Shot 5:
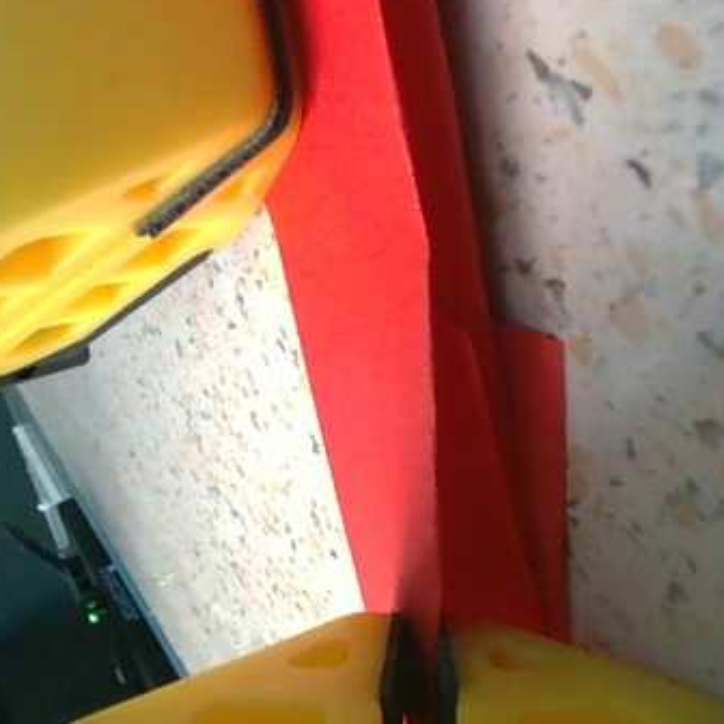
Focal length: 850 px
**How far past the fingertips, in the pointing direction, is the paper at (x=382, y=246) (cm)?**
0.6

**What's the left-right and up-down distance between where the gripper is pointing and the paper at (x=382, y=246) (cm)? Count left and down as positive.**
0.4, -4.5

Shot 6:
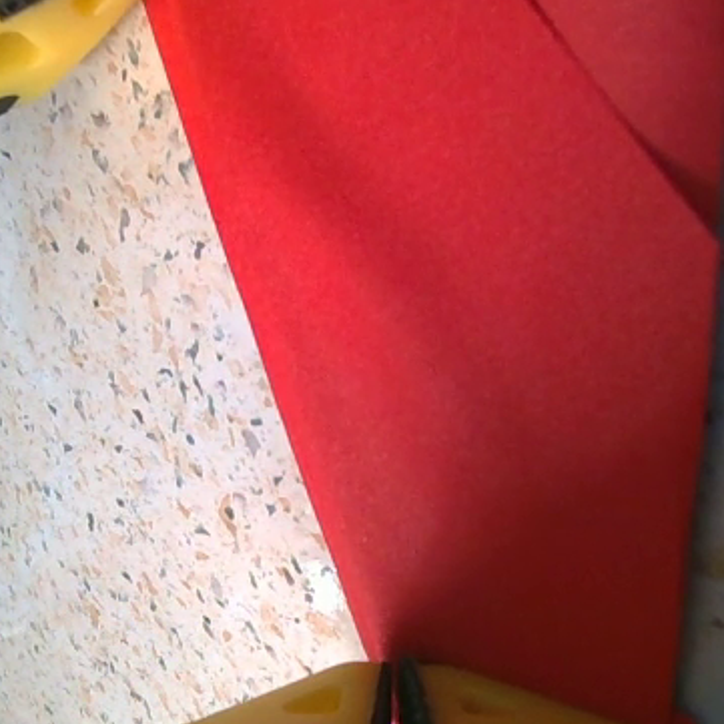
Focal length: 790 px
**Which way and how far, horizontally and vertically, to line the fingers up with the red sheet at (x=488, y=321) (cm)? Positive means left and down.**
-0.7, -4.8

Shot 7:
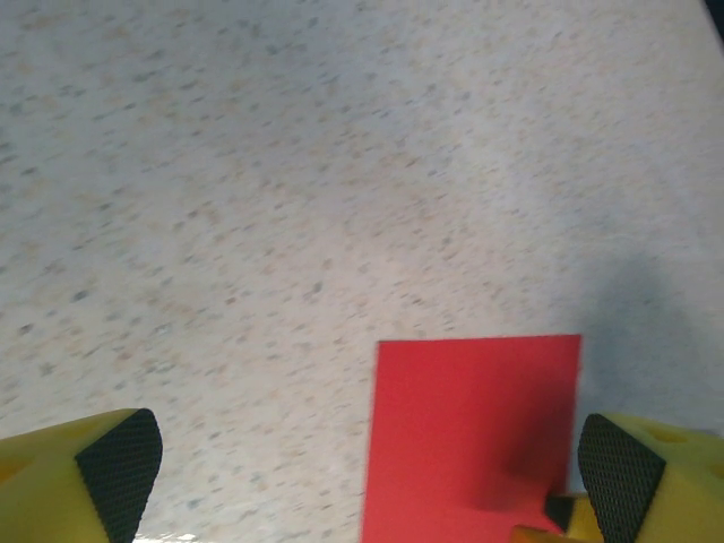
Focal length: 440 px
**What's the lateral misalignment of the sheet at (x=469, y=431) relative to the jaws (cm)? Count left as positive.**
-6.4

